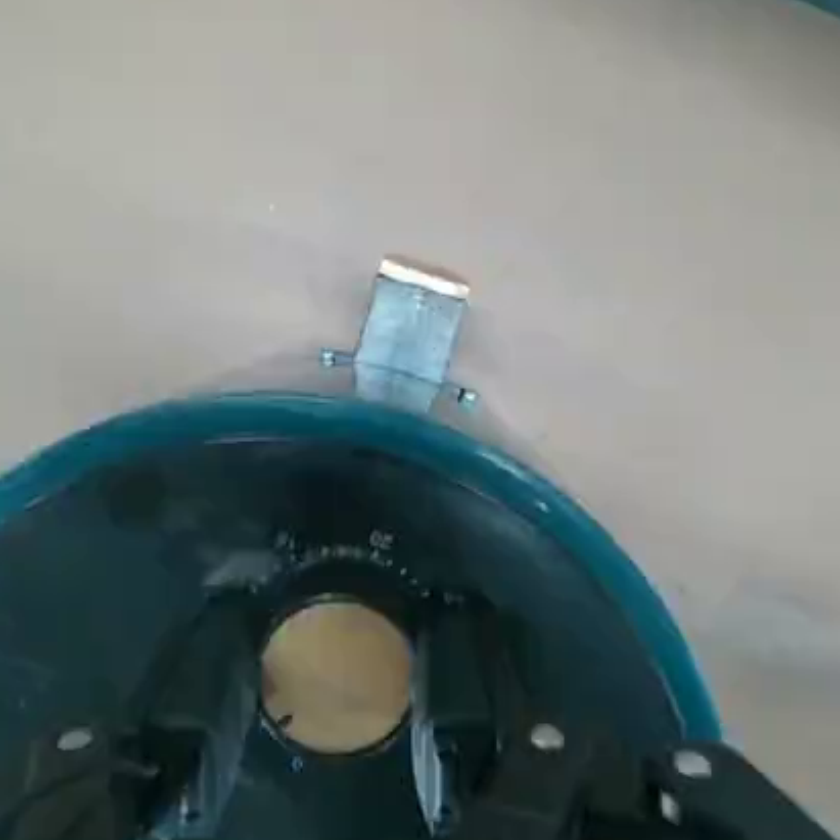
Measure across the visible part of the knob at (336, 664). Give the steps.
Real span ≈ 3.0 cm
Opposite edges: (336, 601), (336, 753)
Apparent span = 753 - 601 = 152 px
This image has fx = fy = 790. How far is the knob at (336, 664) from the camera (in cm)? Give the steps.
Depth = focal length × real span / apparent span = 790 × 3.0 / 152 = 15.6 cm
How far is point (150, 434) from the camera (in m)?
0.172
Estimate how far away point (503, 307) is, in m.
0.426
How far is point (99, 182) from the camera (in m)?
0.423
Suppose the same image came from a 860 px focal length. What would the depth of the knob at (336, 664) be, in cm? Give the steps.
Depth = focal length × real span / apparent span = 860 × 3.0 / 152 = 17.0 cm
